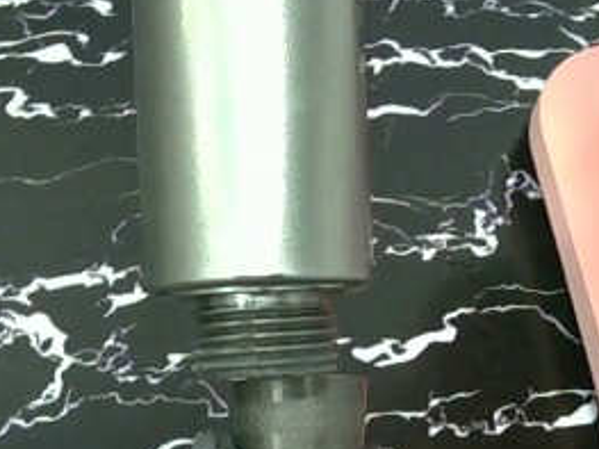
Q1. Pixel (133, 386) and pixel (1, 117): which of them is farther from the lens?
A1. Pixel (1, 117) is more distant.

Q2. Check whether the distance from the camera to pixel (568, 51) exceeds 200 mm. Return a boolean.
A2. true

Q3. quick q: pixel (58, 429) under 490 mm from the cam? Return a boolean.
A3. true

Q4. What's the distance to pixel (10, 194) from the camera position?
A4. It's 415 mm away.

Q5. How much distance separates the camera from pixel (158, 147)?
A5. Roughly 123 mm from the viewpoint.

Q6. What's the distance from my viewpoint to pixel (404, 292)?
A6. Close to 418 mm.

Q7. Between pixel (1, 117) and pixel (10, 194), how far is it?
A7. About 50 mm, straight-line.

